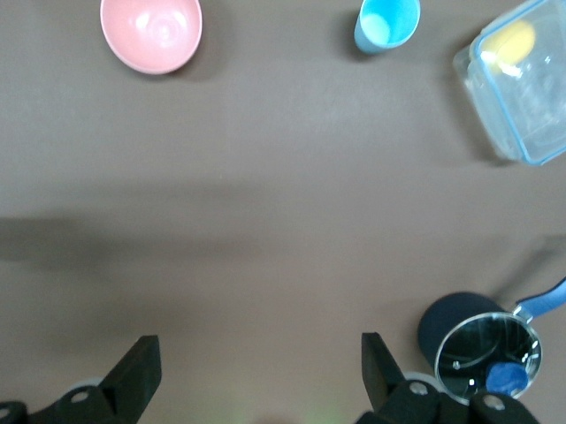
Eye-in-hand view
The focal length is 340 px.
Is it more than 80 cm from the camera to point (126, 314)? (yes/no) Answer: No
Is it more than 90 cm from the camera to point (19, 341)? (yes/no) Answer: No
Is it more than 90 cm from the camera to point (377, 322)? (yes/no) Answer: No
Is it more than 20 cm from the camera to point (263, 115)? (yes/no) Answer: Yes
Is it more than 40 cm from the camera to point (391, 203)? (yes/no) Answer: Yes
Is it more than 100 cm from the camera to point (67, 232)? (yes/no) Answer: No
